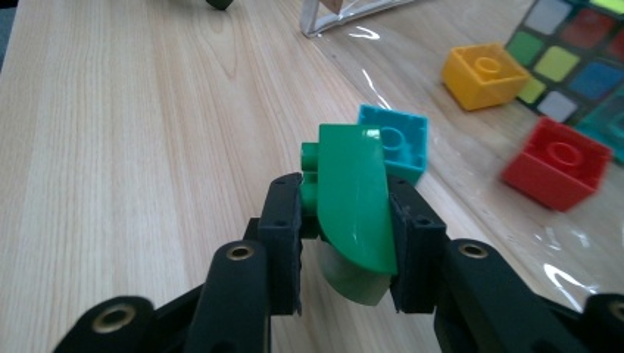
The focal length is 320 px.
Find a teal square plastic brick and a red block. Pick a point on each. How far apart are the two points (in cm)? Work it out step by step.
Teal square plastic brick: at (403, 127), depth ≈ 14.0 cm
Red block: at (558, 168), depth ≈ 14.0 cm
Difference across the image ≈ 7.0 cm
Depth difference = 14.0 - 14.0 = 0.0 cm
Distance = √(difference across the image² + depth difference²) = √(7.0² + 0.0²) = 7.0 cm
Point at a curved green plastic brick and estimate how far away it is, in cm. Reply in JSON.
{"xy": [343, 159], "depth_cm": 8.7}
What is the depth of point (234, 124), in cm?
17.1
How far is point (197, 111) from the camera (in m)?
0.175
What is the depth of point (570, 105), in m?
0.169
